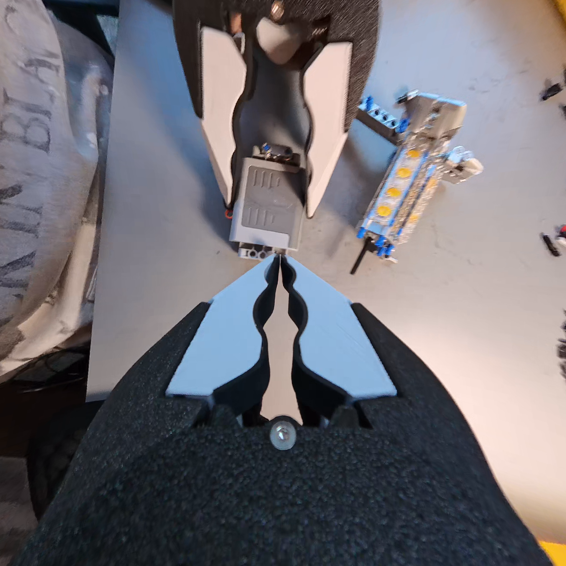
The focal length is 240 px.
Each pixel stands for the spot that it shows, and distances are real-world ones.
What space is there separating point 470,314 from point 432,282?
52 millimetres

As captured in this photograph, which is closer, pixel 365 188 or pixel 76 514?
pixel 76 514

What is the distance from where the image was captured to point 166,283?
215 millimetres

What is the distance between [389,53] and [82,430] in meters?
0.424

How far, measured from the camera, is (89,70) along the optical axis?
0.686 ft

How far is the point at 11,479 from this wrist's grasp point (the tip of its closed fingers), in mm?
1596

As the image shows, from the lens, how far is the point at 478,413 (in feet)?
0.796

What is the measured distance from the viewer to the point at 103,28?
1.020 feet

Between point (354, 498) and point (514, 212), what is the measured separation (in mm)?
301

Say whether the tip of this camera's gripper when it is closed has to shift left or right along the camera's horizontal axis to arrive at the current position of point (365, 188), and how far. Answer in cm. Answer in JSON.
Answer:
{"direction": "right", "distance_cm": 7.6}

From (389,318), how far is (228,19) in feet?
0.794

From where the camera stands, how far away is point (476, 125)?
22.2cm

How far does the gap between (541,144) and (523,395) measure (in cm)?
24.8

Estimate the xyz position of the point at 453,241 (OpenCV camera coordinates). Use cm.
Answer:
(16.4, -4.0, 22.9)

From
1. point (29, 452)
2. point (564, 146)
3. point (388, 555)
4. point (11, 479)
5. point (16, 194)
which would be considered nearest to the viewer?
point (388, 555)

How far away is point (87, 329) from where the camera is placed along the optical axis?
0.254 meters

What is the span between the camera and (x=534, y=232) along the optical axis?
23.2 centimetres

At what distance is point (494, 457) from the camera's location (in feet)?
0.811

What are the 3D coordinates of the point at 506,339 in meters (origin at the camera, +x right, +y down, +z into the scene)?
(0.224, 0.057, 0.238)

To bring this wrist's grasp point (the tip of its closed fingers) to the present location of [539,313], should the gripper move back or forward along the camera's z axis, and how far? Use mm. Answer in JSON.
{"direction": "forward", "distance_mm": 86}

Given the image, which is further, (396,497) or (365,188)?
(365,188)

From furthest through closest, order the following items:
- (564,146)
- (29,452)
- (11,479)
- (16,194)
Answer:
(11,479) → (564,146) → (29,452) → (16,194)

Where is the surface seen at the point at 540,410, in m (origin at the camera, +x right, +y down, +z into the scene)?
(0.267, 0.132, 0.246)

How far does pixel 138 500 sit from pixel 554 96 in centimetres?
39.7

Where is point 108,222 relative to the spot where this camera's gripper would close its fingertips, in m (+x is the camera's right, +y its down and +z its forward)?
(-0.153, -0.039, 0.056)

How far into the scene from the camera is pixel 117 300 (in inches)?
8.42

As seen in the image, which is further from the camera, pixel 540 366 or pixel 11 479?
pixel 11 479
